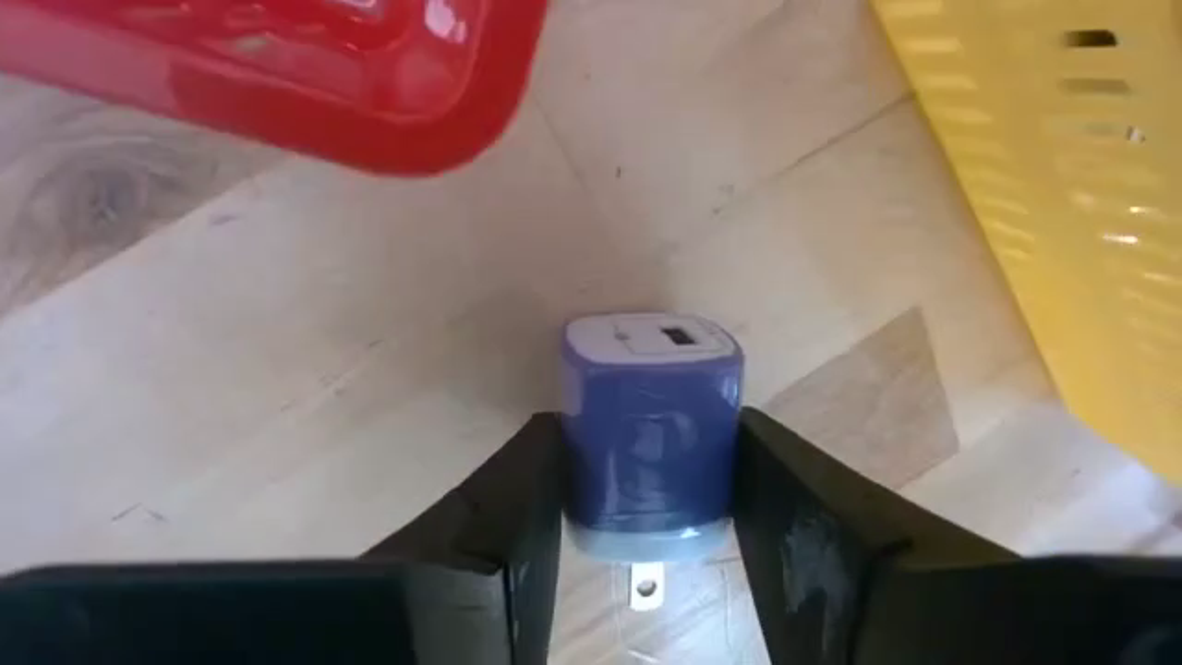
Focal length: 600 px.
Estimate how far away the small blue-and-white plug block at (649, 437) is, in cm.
9.6
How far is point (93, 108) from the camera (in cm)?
8.3
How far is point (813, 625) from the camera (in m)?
0.071
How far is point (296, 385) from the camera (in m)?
0.102
